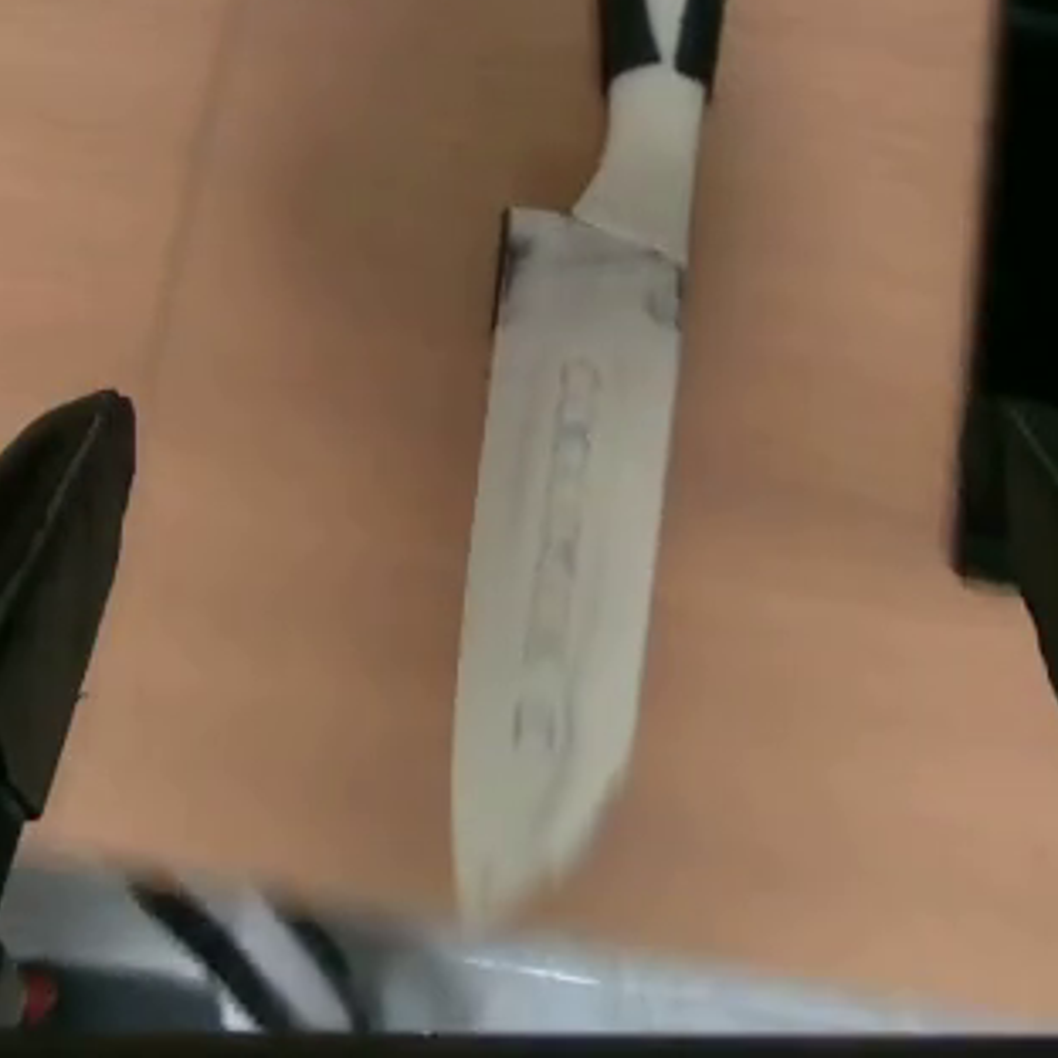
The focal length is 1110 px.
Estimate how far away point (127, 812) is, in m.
0.26
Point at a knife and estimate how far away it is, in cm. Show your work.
Pixel: (595, 262)
Edges: (492, 367), (674, 389)
Apparent size = √((674 - 492)² + (389 - 367)²) = 183 px
True size ≈ 4.5 cm
Distance = focal length · true size / apparent size = 1110 · 4.5 / 183 = 27.3 cm
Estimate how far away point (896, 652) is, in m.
0.27
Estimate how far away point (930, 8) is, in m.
0.31
